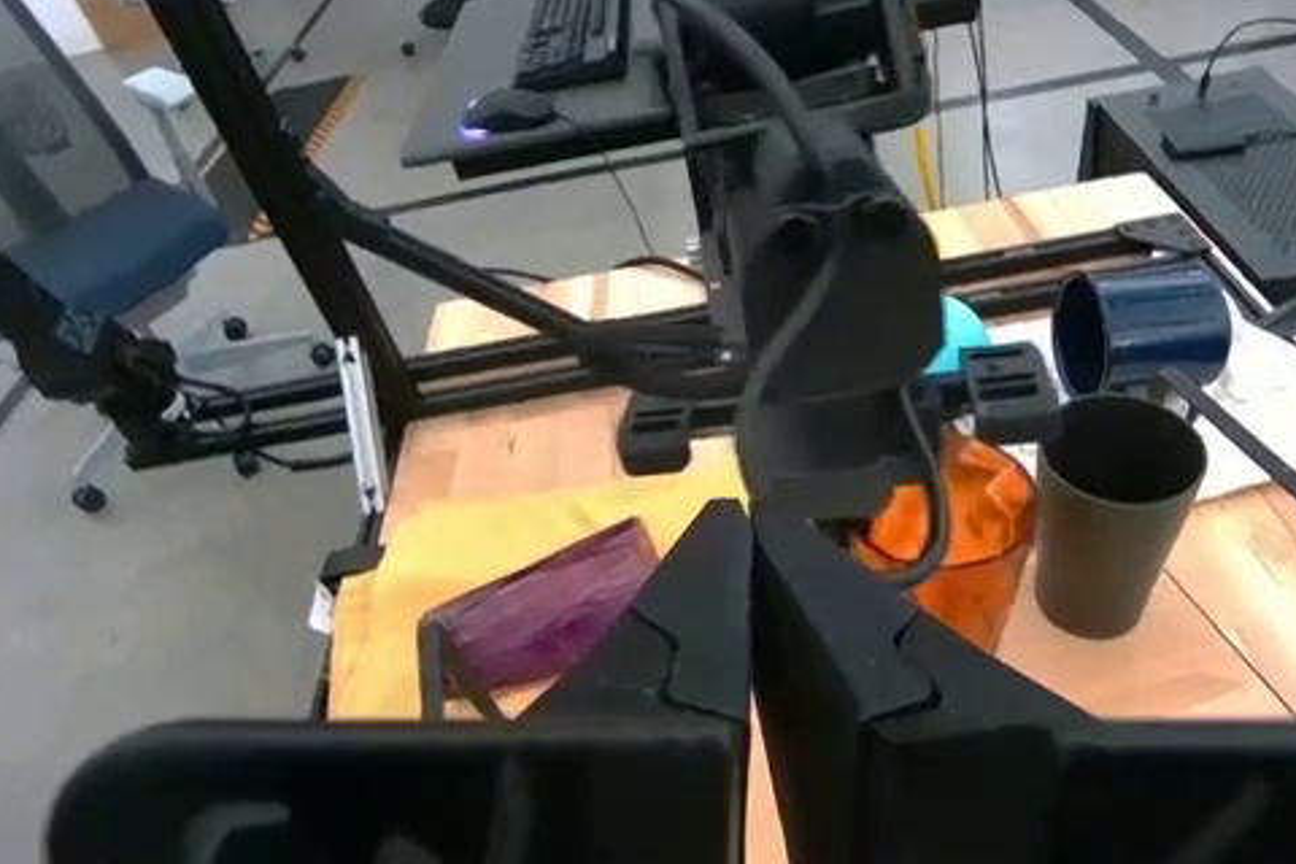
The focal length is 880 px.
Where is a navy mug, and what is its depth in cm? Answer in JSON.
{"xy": [1140, 314], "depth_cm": 59.9}
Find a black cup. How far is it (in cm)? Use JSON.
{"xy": [1127, 454], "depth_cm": 47.0}
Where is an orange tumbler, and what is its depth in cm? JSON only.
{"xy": [970, 473], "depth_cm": 41.9}
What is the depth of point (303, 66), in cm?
404.6
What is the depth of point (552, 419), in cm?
78.8
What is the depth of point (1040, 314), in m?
0.765
